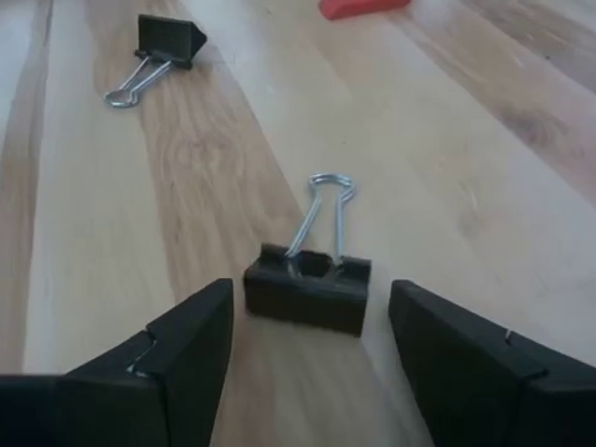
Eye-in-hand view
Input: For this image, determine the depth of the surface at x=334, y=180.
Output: roughly 14.6 centimeters
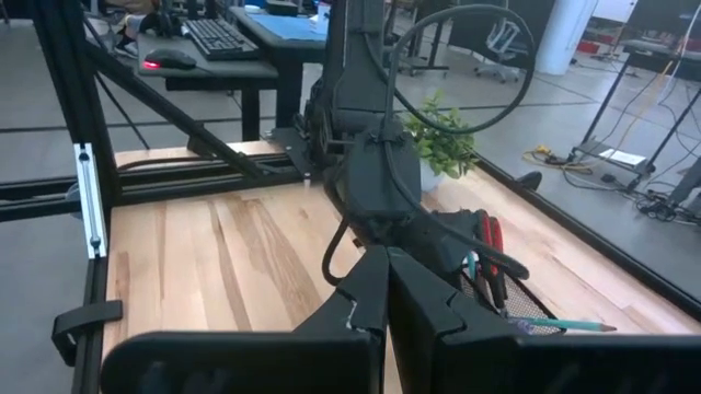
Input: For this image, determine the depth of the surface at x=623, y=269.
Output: roughly 57.9 centimeters
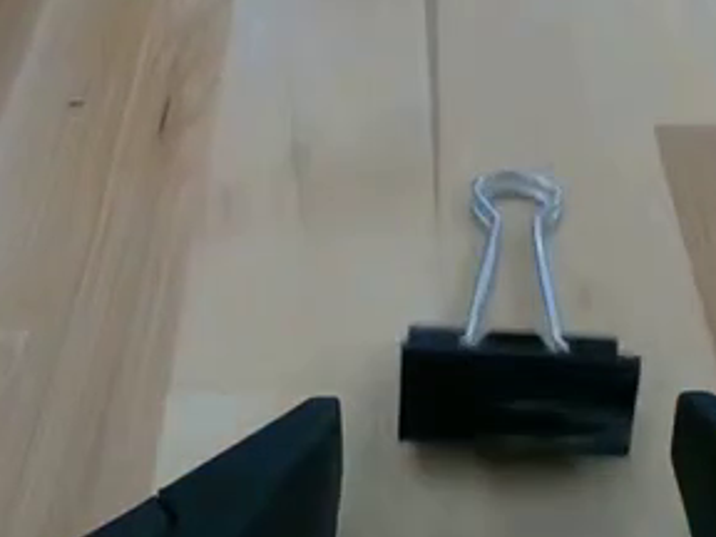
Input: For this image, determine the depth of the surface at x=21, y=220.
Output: roughly 15.7 centimeters
